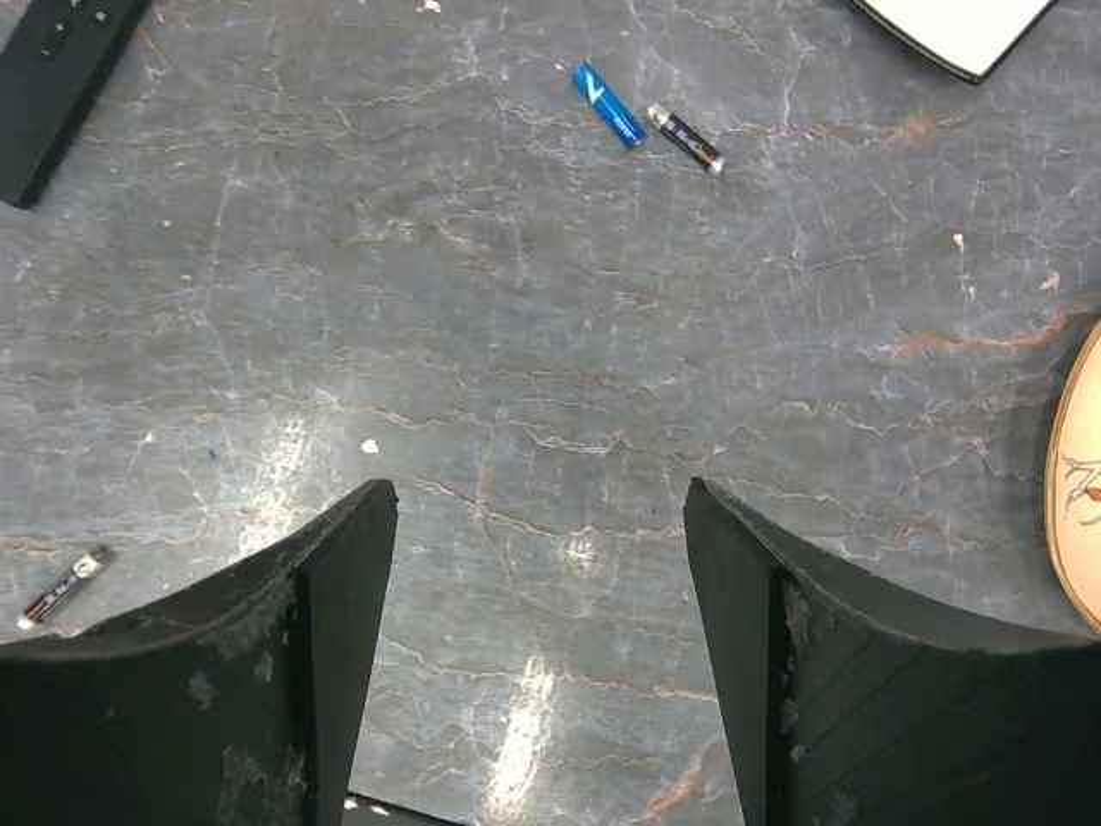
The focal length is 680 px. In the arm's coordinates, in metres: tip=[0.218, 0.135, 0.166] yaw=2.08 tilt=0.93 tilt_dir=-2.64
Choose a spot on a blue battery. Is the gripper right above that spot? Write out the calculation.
Blue battery: pixel (590, 85)
Spot straight below the gripper: (537, 471)
Gap right in the image ≈ 0.026 m
Gap up in the image ≈ 0.171 m
Image right, in the arm's axes = (cos(yaw), sin(yaw)) = (cos(2.08), sin(2.08)) = (-0.487, 0.873)
Image up, in the arm's axes = (-sin(yaw), cos(yaw)) = (-0.873, -0.487)
Move = gap right × image right + gap up × image up = 0.026 × (-0.487, 0.873) + 0.171 × (-0.873, -0.487) = (-0.162, -0.061) m
New position = tip + move = (0.218, 0.135) + (-0.162, -0.061) = (0.056, 0.074) m
Distance to move = √((-0.162)² + (-0.061)²) = 0.173 m
Lined up (within 0.02 m)? 0.173 ≥ 0.02, so no
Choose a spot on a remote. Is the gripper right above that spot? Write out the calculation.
Remote: pixel (66, 43)
Spot straight below the gripper: (537, 471)
Gap right in the image ≈ -0.203 m
Gap up in the image ≈ 0.189 m
Image right, in the arm's axes = (cos(yaw), sin(yaw)) = (cos(2.08), sin(2.08)) = (-0.487, 0.873)
Image up, in the arm's axes = (-sin(yaw), cos(yaw)) = (-0.873, -0.487)
Move = gap right × image right + gap up × image up = -0.203 × (-0.487, 0.873) + 0.189 × (-0.873, -0.487) = (-0.066, -0.269) m
New position = tip + move = (0.218, 0.135) + (-0.066, -0.269) = (0.152, -0.134) m
Distance to move = √((-0.066)² + (-0.269)²) = 0.277 m
Lined up (within 0.02 m)? 0.277 ≥ 0.02, so no
